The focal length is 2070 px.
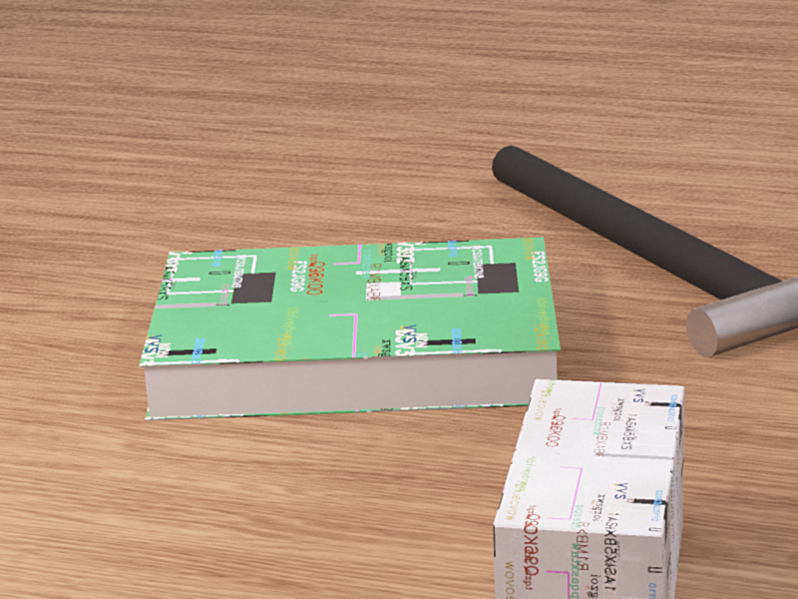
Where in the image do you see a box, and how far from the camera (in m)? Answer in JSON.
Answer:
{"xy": [594, 494], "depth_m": 0.823}

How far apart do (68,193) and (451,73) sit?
332 millimetres

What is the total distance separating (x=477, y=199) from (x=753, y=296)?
10.31 inches

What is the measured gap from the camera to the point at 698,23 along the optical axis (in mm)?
1628

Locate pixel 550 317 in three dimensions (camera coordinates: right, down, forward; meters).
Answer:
(0.078, 0.010, 1.075)

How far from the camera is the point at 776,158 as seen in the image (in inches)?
53.34

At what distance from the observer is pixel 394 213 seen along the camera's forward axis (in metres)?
1.30

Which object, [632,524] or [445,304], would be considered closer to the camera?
[632,524]

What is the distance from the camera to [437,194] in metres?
1.32

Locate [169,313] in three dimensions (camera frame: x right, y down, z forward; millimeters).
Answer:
(-122, 8, 1101)

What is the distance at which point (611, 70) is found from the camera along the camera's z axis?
5.029ft

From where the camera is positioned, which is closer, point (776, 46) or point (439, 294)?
point (439, 294)

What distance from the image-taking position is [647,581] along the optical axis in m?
0.80

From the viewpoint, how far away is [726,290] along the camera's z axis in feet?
3.73

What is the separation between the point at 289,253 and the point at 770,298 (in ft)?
0.88

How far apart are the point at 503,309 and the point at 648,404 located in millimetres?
208

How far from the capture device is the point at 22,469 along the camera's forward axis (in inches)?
40.08

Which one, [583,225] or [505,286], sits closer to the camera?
[505,286]
